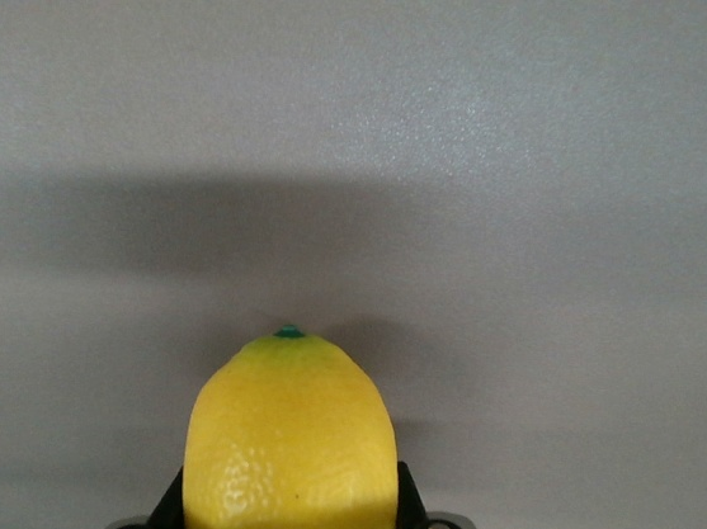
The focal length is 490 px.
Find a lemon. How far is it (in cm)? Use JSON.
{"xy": [291, 470], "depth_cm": 10.8}
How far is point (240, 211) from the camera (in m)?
0.148
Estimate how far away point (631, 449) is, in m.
0.166
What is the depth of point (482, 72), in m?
0.136
